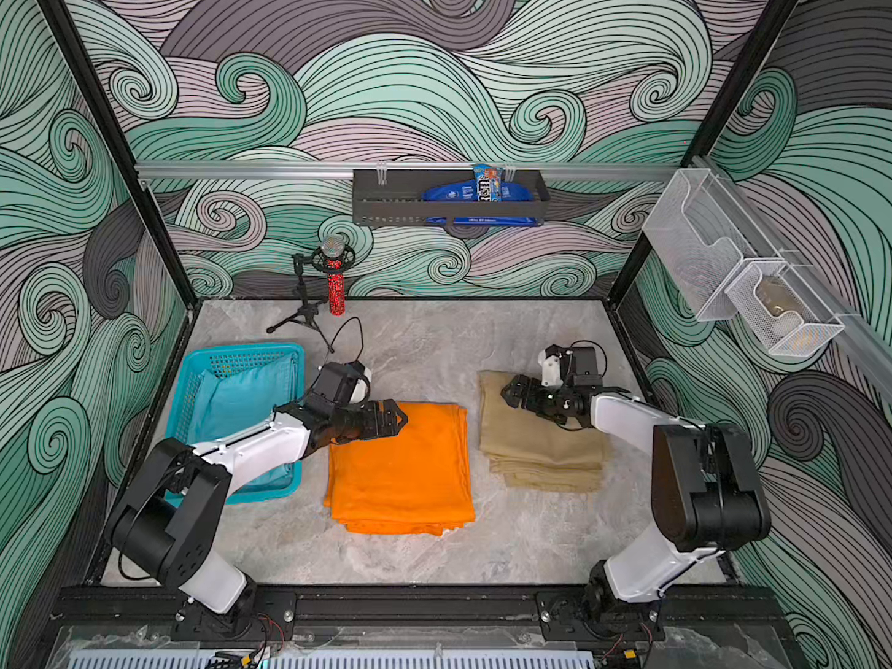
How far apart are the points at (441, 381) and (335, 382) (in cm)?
42.3
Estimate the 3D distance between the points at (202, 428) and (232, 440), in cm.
43.7
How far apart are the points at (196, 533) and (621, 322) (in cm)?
119.8
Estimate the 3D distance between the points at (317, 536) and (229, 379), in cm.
39.9
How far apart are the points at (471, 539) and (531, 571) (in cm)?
11.4
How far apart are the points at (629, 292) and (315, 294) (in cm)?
86.3
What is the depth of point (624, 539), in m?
0.833
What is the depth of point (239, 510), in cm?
87.1
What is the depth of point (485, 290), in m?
1.256
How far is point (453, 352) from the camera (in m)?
1.121
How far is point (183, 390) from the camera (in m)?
0.932
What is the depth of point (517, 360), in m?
1.097
